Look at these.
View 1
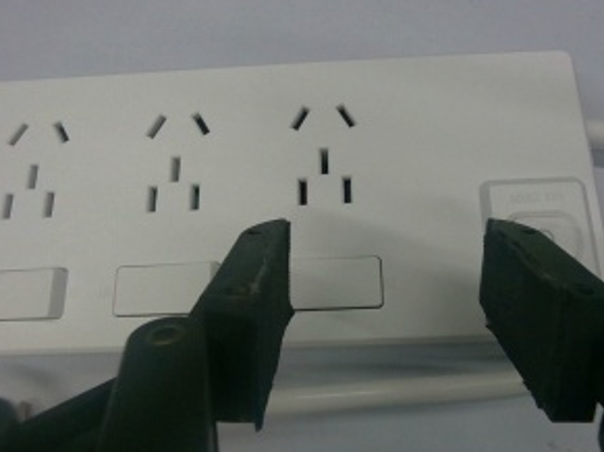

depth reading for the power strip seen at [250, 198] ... 13.1 cm
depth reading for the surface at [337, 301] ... 11.9 cm
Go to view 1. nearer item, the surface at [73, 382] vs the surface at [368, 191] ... The surface at [368, 191]
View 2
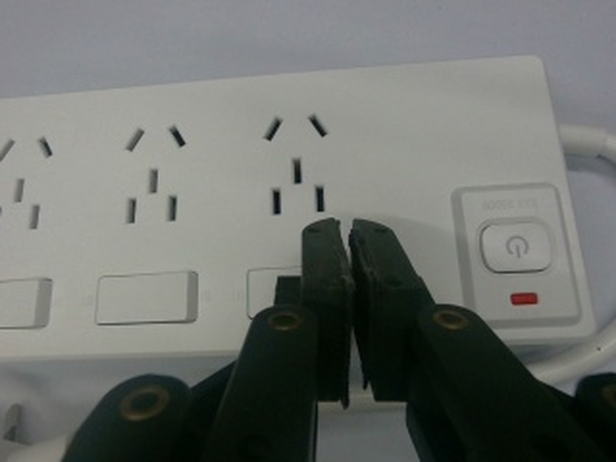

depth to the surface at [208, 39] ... 16.8 cm
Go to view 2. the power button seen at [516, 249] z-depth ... 11.0 cm
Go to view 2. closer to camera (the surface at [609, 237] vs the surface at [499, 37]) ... The surface at [609, 237]
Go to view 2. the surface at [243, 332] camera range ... 11.4 cm
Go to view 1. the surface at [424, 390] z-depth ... 12.3 cm
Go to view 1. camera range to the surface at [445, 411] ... 13.2 cm
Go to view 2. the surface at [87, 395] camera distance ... 13.7 cm
